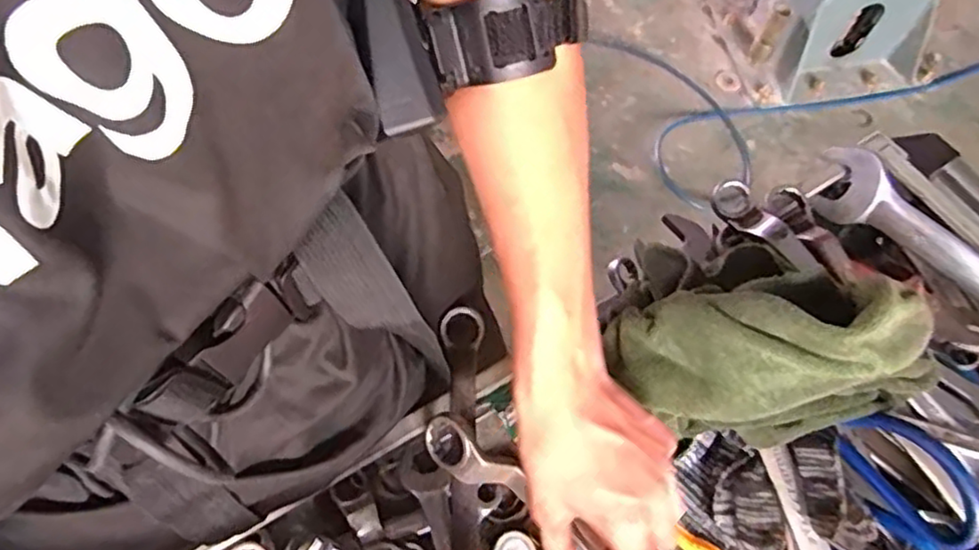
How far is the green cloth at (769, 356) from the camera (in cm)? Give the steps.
Opposite edges: (605, 329), (937, 375)
True size ≈ 19.8 cm
Apparent size = √((937 - 605)² + (375 - 329)²) = 335 px
Focal length ≈ 680 px
Depth = focal length × true size / apparent size = 680 × 19.8 / 335 = 40.2 cm
